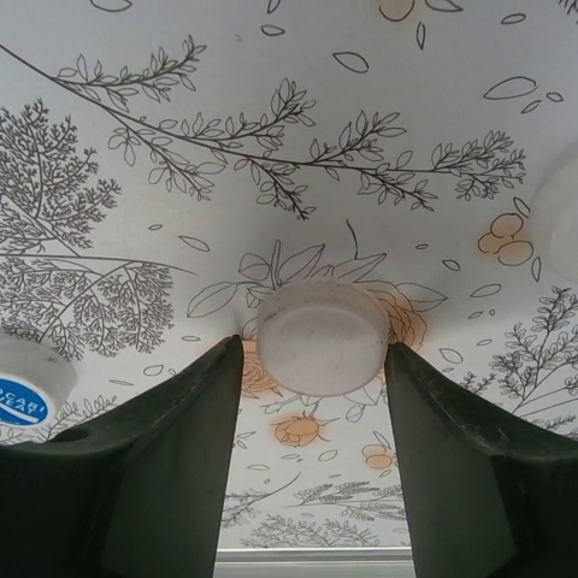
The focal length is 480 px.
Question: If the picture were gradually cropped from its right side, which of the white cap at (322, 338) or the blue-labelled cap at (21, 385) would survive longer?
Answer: The blue-labelled cap

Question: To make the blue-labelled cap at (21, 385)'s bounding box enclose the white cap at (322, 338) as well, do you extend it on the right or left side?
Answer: Right

